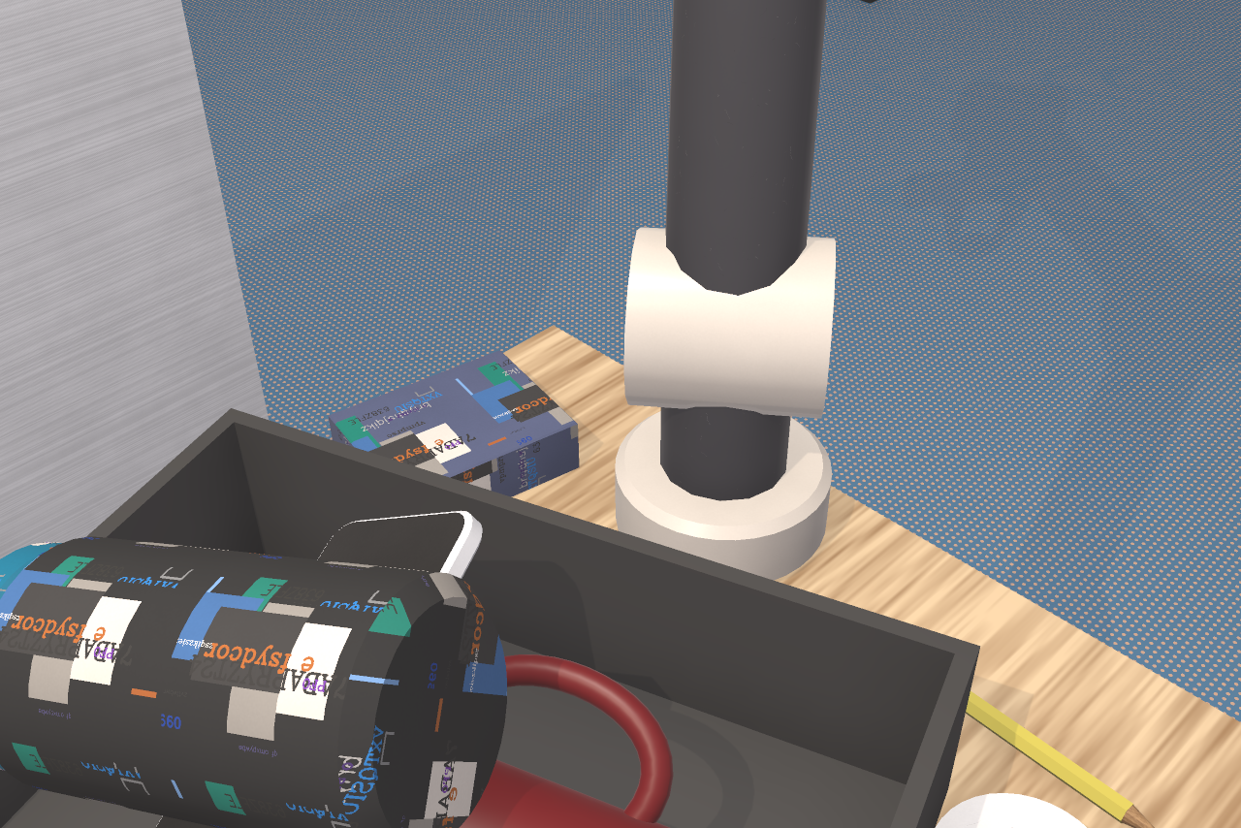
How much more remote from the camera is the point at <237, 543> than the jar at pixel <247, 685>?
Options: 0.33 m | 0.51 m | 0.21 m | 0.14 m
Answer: 0.21 m
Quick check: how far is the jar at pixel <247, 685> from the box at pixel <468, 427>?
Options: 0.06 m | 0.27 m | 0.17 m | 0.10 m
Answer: 0.27 m
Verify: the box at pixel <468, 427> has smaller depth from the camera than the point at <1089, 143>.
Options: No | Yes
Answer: Yes
